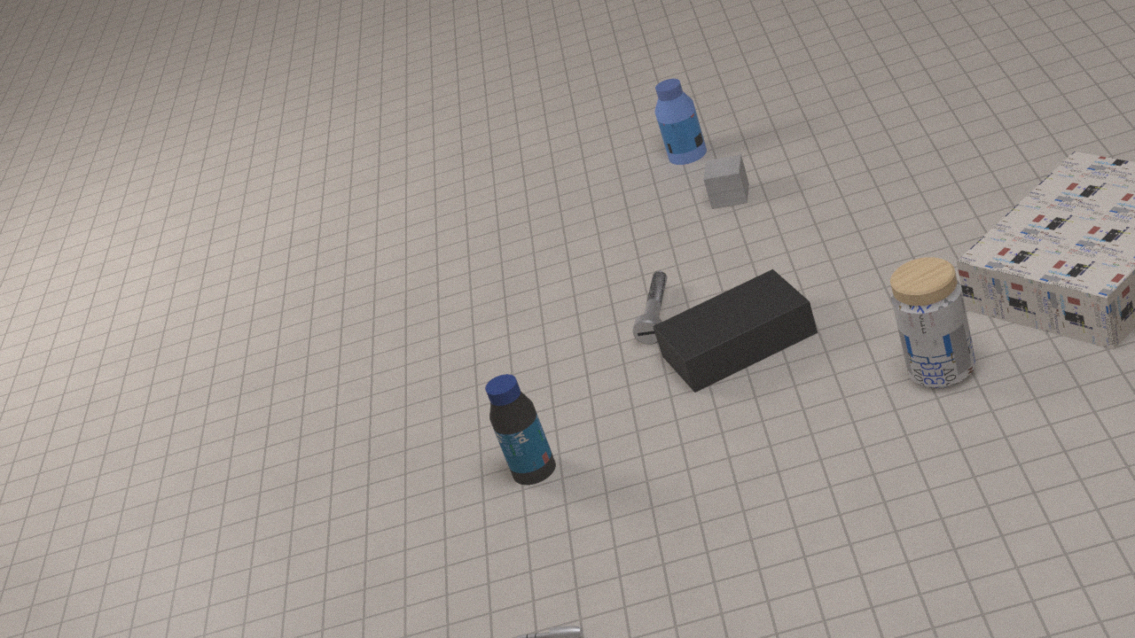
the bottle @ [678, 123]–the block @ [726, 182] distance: 13 cm
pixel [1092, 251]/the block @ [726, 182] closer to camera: pixel [1092, 251]
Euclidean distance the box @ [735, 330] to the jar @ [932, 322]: 21 cm
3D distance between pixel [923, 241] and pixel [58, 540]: 94 cm
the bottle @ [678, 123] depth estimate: 195 cm
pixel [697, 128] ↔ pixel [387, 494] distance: 62 cm
